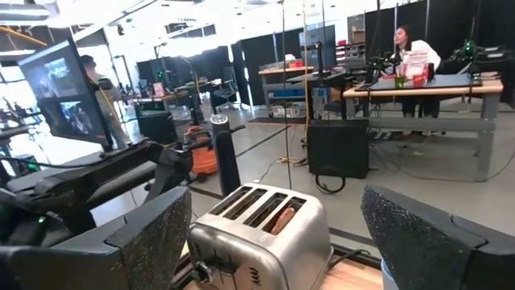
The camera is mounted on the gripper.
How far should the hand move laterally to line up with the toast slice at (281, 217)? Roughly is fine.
Probably 0.04 m to the right.

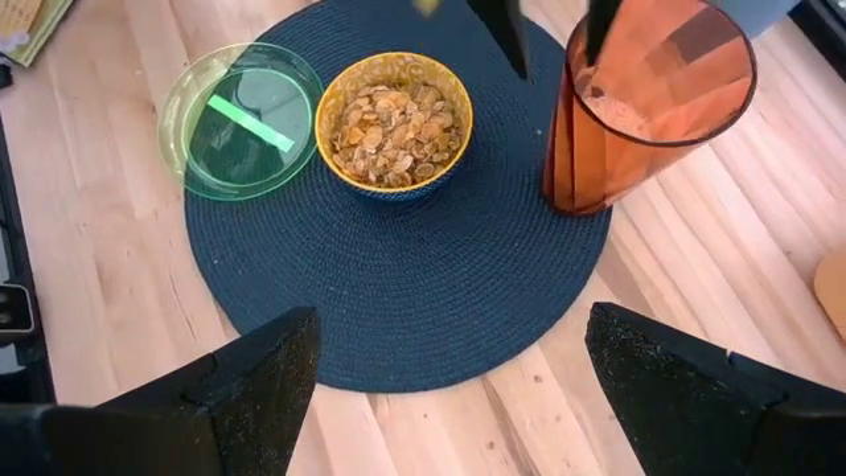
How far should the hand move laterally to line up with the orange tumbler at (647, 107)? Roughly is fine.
Probably 0.14 m to the right.

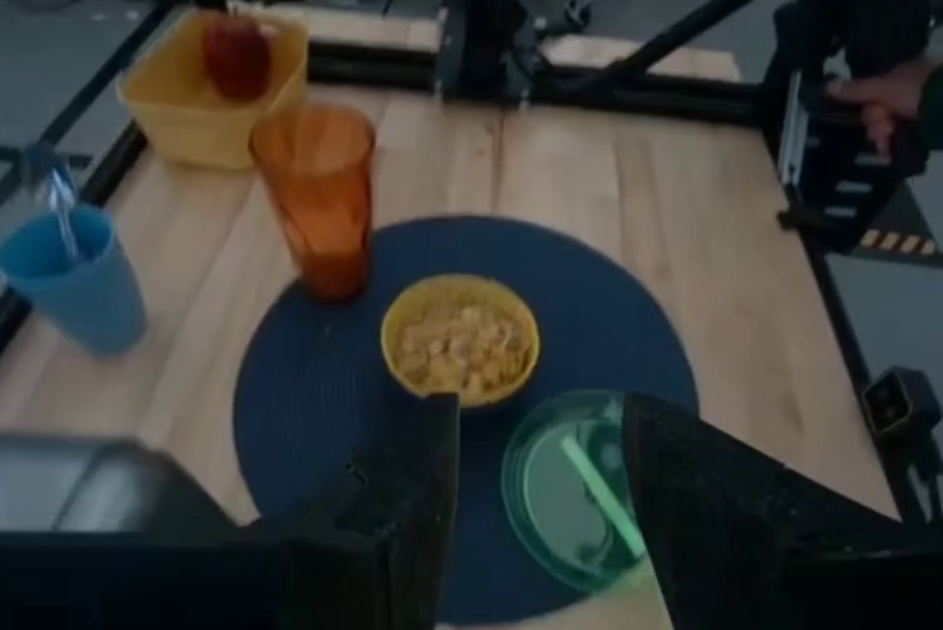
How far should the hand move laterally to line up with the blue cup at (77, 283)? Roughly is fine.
Probably 0.31 m to the left.

